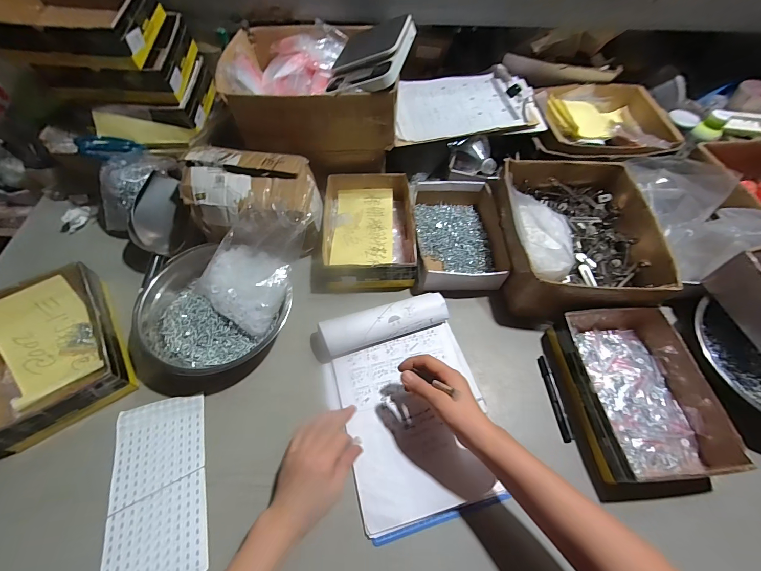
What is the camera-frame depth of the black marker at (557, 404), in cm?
55.0
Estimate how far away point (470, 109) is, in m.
0.774
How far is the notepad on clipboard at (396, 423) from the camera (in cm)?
52.2
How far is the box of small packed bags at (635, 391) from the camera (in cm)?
53.9
